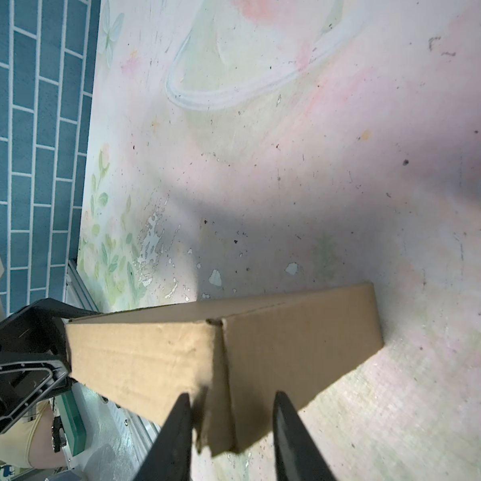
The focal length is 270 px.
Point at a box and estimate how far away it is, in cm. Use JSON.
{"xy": [229, 351], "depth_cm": 8.4}
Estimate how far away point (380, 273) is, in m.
0.183
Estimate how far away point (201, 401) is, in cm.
8.6
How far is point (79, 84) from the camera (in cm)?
59.3
